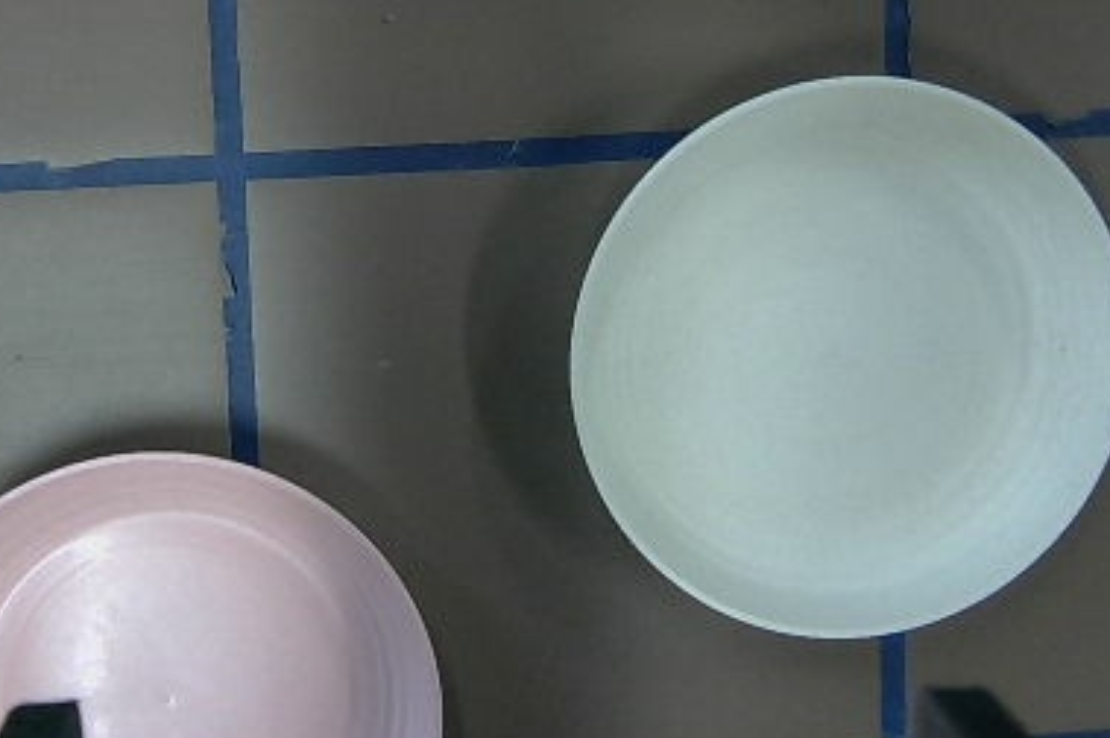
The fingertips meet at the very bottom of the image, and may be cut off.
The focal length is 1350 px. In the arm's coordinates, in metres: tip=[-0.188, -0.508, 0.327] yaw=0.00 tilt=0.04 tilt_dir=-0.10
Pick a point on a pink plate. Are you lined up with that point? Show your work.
Pink plate: pixel (238, 642)
Spot straight below the gripper: (379, 293)
Gap right in the picture ≈ -0.054 m
Gap up in the picture ≈ -0.132 m
Picture right, in the arm's axes = (cos(yaw), sin(yaw)) = (cos(0.00), sin(0.00)) = (1.000, 0.000)
Picture up, in the arm's axes = (-sin(yaw), cos(yaw)) = (0.000, 1.000)
Move = gap right · picture right + gap up · picture up = -0.054 · (1.000, 0.000) + (-0.132) · (0.000, 1.000) = (-0.054, -0.132) m
Goal = tip + move = (-0.188, -0.508) + (-0.054, -0.132) = (-0.242, -0.640) m
Distance to move = √((-0.054)² + (-0.132)²) = 0.143 m
Lined up (within 0.02 m)? 0.143 ≥ 0.02, so no
